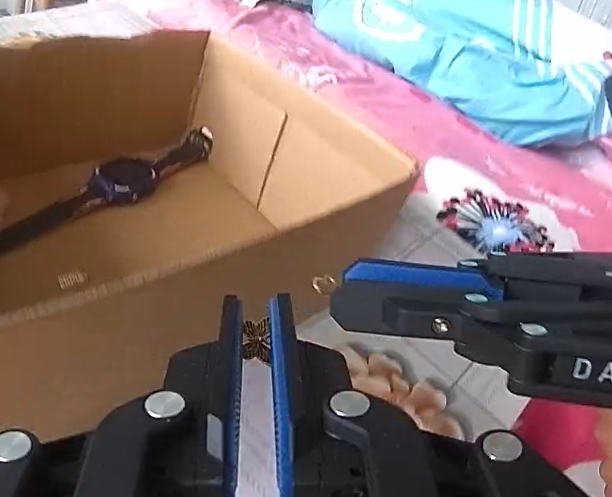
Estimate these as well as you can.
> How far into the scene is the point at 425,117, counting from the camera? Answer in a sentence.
Relative to the camera, the point at 425,117 sits at a depth of 64.4 centimetres.
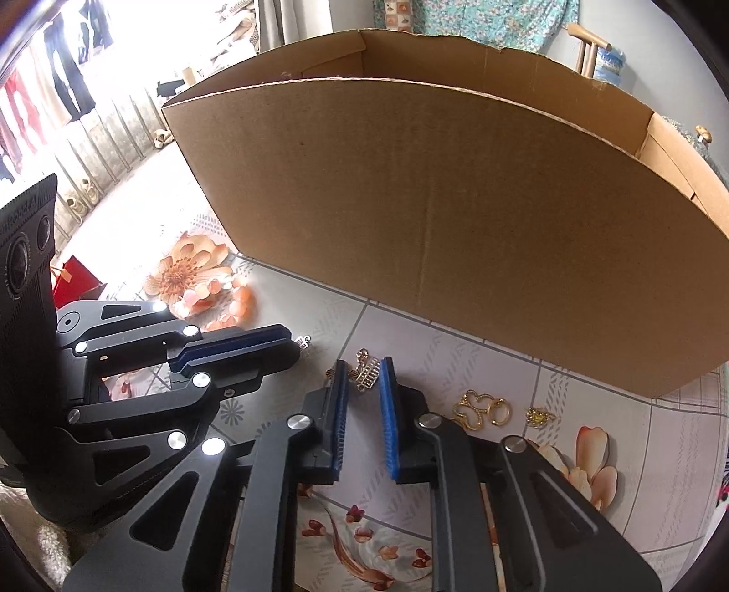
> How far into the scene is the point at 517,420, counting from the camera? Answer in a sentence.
Relative to the camera, the point at 517,420 sits at a depth of 11.1 centimetres.
